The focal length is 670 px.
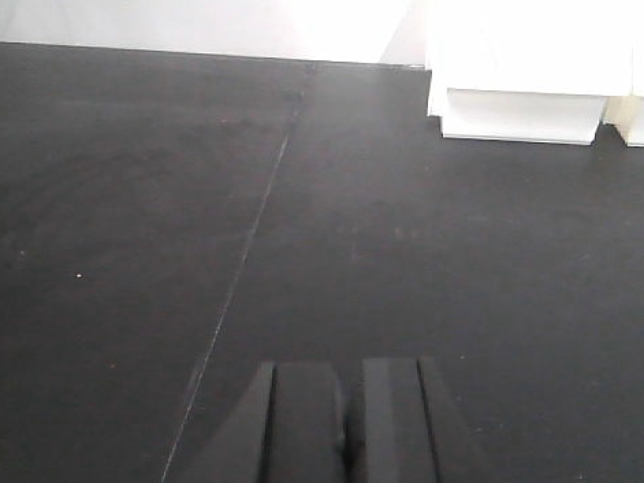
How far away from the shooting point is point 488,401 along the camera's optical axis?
32.8cm

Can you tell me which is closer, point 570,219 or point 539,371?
point 539,371

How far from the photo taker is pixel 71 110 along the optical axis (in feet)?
2.052

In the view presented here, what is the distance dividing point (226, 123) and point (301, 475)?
0.542 m

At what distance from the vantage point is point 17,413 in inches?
12.55

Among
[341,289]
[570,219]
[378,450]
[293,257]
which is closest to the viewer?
[378,450]

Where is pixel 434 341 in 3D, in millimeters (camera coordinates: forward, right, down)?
(363, 61, 54)

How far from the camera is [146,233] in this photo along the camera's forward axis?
0.449m

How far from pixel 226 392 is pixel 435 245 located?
0.589 feet

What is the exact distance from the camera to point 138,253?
43.0cm

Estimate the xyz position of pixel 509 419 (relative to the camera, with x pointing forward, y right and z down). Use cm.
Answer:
(31.8, 8.9, 8.4)

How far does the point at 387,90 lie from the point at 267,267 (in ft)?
1.082

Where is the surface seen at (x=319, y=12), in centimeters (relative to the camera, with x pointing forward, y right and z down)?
(75.5, -0.3, -25.4)

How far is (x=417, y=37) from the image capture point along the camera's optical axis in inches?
29.59

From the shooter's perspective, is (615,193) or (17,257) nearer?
(17,257)

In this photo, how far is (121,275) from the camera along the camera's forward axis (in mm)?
409

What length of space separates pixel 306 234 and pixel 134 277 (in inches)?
4.45

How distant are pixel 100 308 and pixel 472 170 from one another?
0.302 meters

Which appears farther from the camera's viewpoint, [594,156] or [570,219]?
[594,156]

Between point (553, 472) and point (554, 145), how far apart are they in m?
0.356

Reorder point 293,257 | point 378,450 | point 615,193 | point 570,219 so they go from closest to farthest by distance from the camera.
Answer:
point 378,450
point 293,257
point 570,219
point 615,193

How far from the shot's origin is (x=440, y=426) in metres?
0.092

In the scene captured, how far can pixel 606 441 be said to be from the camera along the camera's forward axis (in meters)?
0.309
